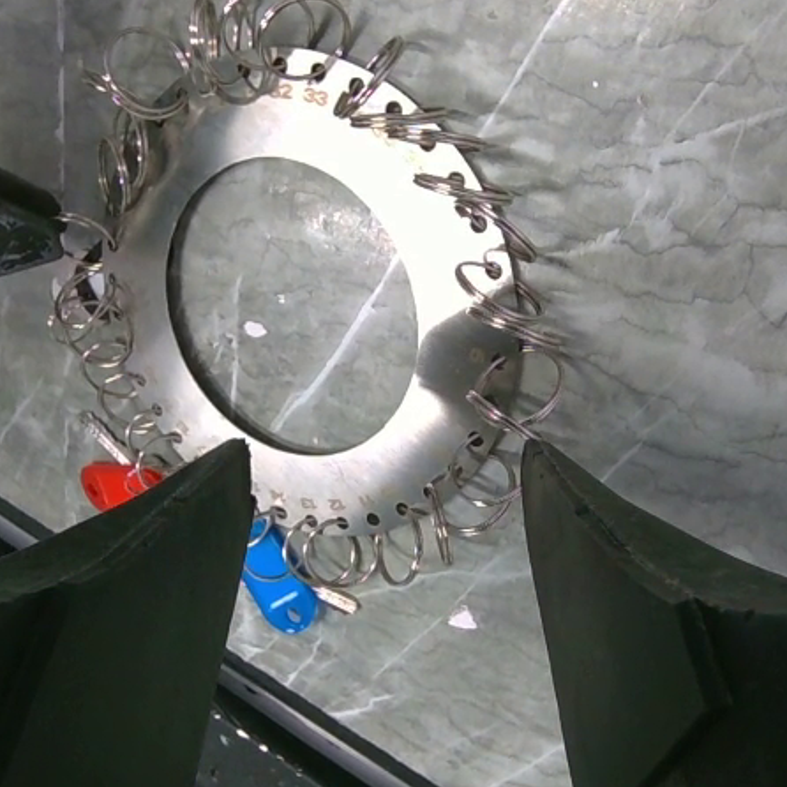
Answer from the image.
Input: To keep clear of the red key @ (113,484), which way should the gripper head, left or right, from the camera's view?
Output: Right
Input: To stop the blue key @ (272,581) from being pushed sideways into the red key @ (113,484), which side of the blue key @ (272,581) should a stopper go on, left or right, as the camera sees it?
Output: Left
